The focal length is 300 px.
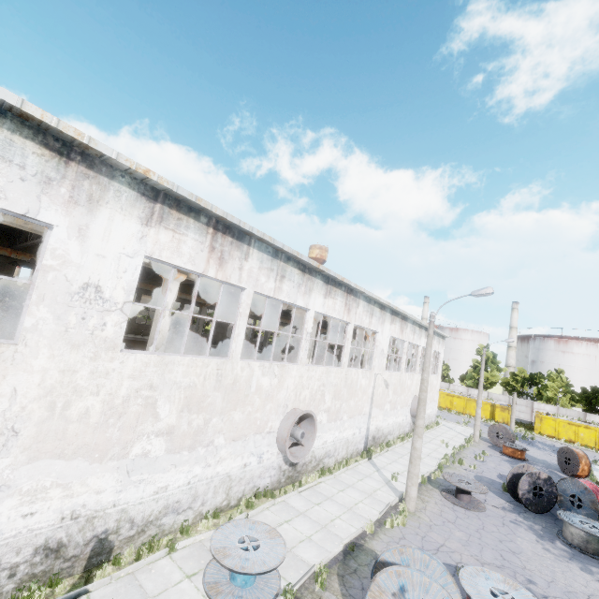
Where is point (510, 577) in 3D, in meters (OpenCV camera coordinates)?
(7.12, 9.36, 10.10)

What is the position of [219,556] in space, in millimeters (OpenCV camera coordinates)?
(-2008, 6447, 7516)

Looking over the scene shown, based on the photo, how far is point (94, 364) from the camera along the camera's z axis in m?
7.33

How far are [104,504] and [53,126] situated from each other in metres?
8.94

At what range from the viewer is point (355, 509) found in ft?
41.2

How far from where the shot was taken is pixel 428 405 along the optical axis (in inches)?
1227

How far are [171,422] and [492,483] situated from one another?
65.6 ft

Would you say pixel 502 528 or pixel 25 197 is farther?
pixel 502 528

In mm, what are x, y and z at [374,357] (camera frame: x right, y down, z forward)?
(5094, 3955, 20250)

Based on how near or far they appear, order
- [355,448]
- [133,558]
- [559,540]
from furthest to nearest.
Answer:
[355,448]
[559,540]
[133,558]

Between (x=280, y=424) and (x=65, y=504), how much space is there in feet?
24.5

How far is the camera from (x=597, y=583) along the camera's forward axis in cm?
1059

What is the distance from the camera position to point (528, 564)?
10.9m

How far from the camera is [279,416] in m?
12.8

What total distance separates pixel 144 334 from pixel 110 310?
20777 mm

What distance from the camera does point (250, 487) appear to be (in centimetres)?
1171

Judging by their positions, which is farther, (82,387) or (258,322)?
(258,322)

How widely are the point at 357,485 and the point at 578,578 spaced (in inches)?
326

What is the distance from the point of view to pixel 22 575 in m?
6.50

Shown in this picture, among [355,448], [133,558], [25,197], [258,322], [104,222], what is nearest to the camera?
[25,197]

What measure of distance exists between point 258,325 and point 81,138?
130 ft

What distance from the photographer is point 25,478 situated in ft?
21.1

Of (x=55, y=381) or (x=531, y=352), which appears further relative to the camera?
(x=531, y=352)
